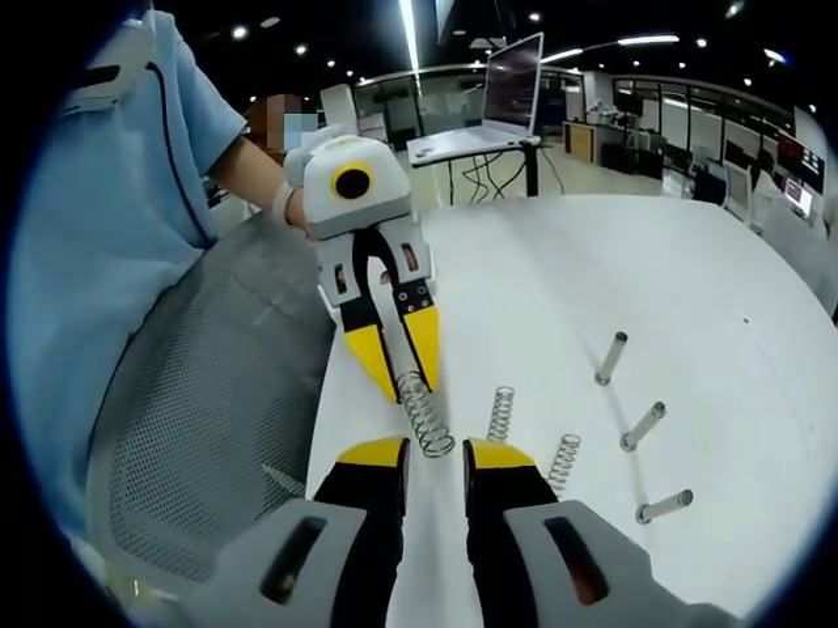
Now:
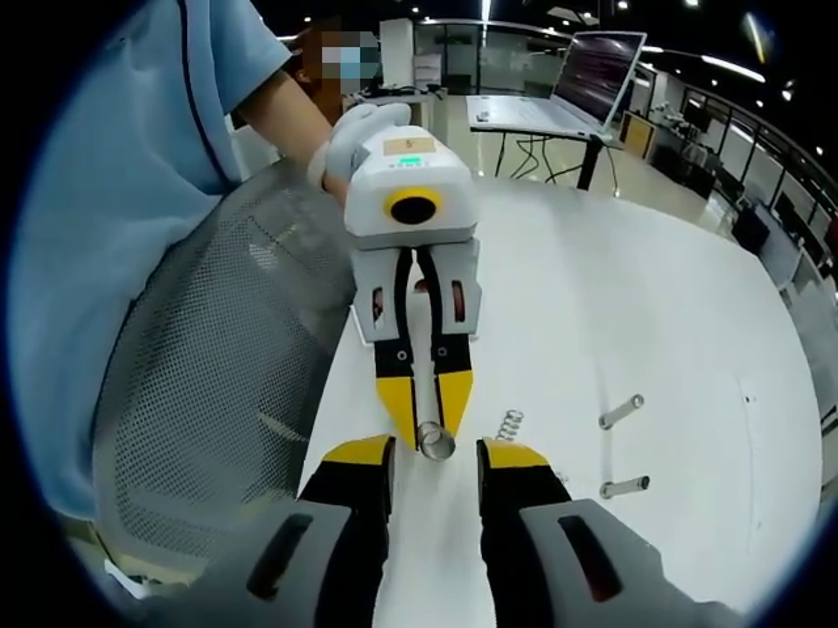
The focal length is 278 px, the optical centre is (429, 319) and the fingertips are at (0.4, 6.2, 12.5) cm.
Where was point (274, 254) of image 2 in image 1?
[257, 306]
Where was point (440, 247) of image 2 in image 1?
[386, 223]
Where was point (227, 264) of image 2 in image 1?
[215, 310]
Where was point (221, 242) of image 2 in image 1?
[208, 289]
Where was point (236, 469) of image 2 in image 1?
[234, 506]
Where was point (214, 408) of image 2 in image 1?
[209, 442]
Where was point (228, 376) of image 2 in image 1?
[223, 414]
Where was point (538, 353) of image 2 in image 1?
[514, 335]
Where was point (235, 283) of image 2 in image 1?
[223, 328]
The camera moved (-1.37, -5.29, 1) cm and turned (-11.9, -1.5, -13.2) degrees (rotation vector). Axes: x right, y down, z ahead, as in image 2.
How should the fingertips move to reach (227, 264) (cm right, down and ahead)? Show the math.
Same point in image 1: (215, 310)
Lens distortion: noticeable, but triangulation still works here
With the camera's turn undone = (215, 310) rotated by (11.9, 1.5, 13.2) degrees = (231, 202)
Parallax in y = 202 − 264 = -62 px
Pixels from centre = 202 − 319 = -117 px
Depth = (focal length × move down − pixels from centre × move ahead) / parallax = (278 × (-5.29) − (-117) × 1) / (-62) = (-1470.62 − (-117)) / (-62) = -1353.62 / (-62) = 21.8 cm
Right of the camera ≈ -20.1 cm
Down from the camera ≈ -5.4 cm
Offset = (right, down, depth) − fingertips = (-20.1, -5.4, 21.8) − (0.4, 6.2, 12.5) = (-20.5, -11.6, 9.3) cm
Would the fingertips close on that exact spot? no
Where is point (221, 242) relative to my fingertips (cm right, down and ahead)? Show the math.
Same point in image 1: (208, 289)
Lens distortion: too large to triangulate
Depth by eye ≈ 20.2 cm
Right of the camera ≈ -19.8 cm
Down from the camera ≈ -7.3 cm
Offset = (right, down, depth) − fingertips = (-19.8, -7.3, 20.2) − (0.4, 6.2, 12.5) = (-20.2, -13.5, 7.7) cm
Would the fingertips close on that exact spot? no
